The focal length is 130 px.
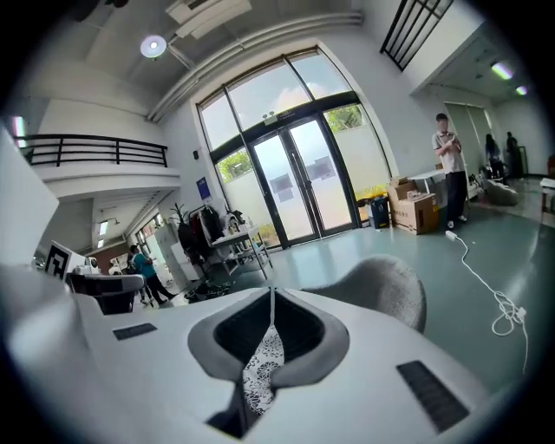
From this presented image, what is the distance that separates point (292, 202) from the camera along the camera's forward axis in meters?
2.601

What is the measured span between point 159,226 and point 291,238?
3.362m

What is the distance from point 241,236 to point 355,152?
99.83 inches

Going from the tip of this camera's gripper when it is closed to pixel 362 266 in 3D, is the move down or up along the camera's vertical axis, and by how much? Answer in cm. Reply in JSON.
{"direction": "down", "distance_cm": 6.5}

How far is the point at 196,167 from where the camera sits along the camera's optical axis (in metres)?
2.599

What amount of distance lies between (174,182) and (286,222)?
2.877m

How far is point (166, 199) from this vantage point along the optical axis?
9.899 ft

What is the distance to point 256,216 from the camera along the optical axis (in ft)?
9.272

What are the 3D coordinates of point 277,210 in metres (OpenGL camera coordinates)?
(0.075, 0.288, -2.713)

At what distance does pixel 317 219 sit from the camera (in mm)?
2537

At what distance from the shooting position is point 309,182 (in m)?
2.422

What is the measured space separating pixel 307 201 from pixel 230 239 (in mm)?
1606

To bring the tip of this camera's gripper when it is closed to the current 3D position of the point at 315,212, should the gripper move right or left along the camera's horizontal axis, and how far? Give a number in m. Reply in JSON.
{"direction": "right", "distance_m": 0.816}

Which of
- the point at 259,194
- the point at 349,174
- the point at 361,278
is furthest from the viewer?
the point at 259,194

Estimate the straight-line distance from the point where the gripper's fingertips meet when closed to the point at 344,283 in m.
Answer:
0.368

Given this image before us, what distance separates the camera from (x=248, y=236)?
1763 mm

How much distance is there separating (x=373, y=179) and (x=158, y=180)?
4498 mm

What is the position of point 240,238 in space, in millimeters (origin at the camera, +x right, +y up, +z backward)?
(-467, -193, -1778)

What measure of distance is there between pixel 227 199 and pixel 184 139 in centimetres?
193.7

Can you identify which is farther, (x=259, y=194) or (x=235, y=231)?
(x=259, y=194)

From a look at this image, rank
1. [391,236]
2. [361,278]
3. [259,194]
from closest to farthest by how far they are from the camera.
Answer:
[361,278]
[391,236]
[259,194]

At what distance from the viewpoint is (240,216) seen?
2645 mm

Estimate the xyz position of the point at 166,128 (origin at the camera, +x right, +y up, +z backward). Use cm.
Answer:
(-306.0, 270.2, -256.8)

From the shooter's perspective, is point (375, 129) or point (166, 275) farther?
point (166, 275)

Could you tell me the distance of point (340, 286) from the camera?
37.4 centimetres

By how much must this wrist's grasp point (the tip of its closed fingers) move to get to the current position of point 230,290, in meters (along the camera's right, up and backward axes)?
(-0.667, -0.972, -1.722)
